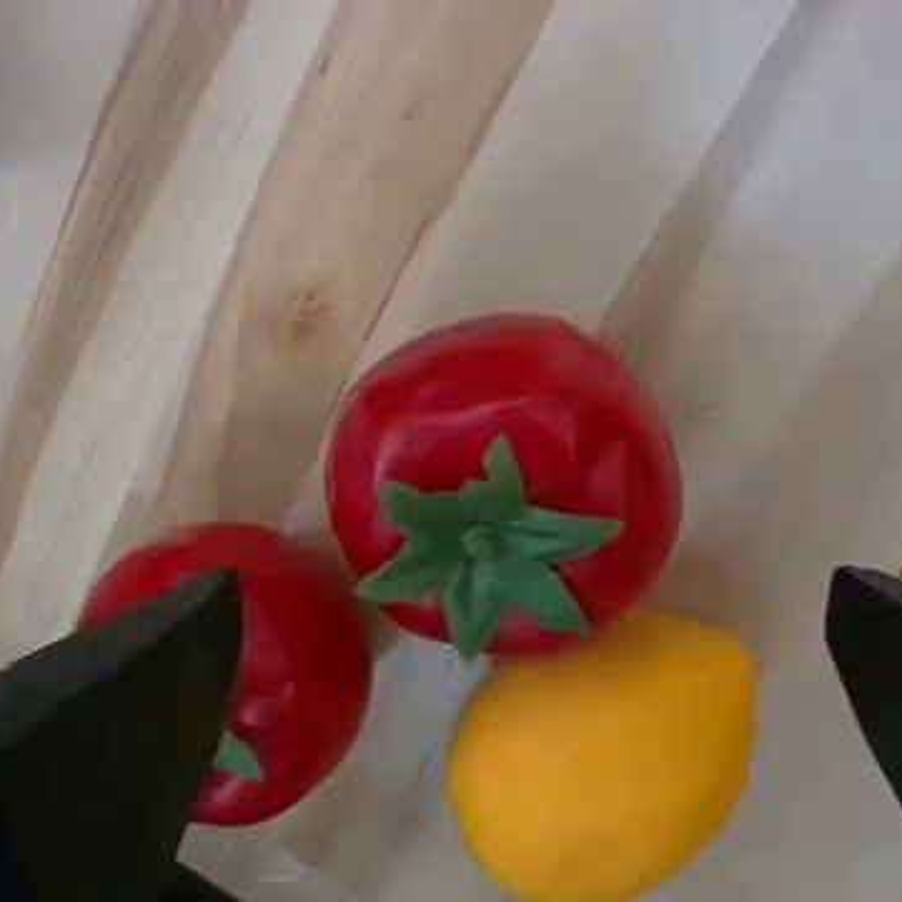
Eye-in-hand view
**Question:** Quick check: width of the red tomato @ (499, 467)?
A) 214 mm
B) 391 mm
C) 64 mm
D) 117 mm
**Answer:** C

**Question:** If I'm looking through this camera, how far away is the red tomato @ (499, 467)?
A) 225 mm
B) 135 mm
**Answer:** B

